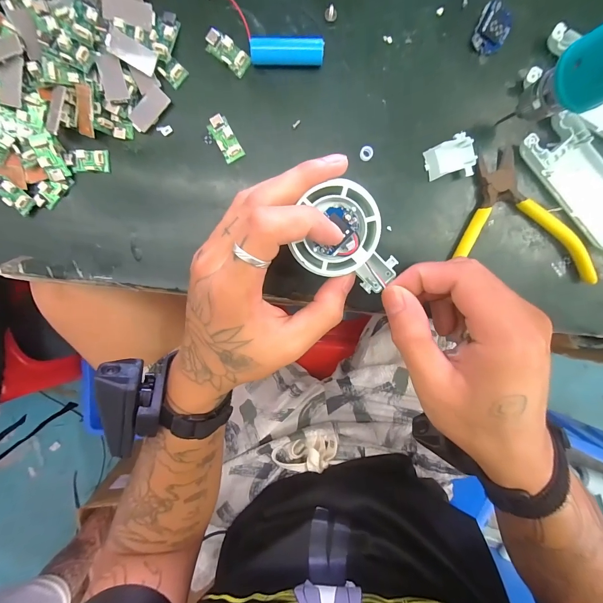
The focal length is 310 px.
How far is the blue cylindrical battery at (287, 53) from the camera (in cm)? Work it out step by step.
Endpoints: (249, 51), (324, 51)
Actual size ~ 5.1 cm
Size in pixels = 324 - 249 = 75 px
Distance from the camera = focal length * actual size / size in pixels = 310 * 5.1 / 75 = 21.1 cm
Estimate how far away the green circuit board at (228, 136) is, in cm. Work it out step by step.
Endpoints: (212, 116), (237, 160)
Actual size ~ 3.7 cm
Size in pixels = sqrt((237 - 212)**2 + (160 - 116)**2) = 51 px
Distance from the camera = focal length * actual size / size in pixels = 310 * 3.7 / 51 = 22.5 cm
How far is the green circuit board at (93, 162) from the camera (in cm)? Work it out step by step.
Endpoints: (73, 161), (109, 161)
Actual size ~ 2.6 cm
Size in pixels = 109 - 73 = 36 px
Distance from the camera = focal length * actual size / size in pixels = 310 * 2.6 / 36 = 22.4 cm
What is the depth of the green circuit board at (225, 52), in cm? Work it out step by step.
Endpoints: (206, 34), (247, 69)
Actual size ~ 3.7 cm
Size in pixels = sqrt((247 - 206)**2 + (69 - 34)**2) = 54 px
Distance from the camera = focal length * actual size / size in pixels = 310 * 3.7 / 54 = 21.2 cm
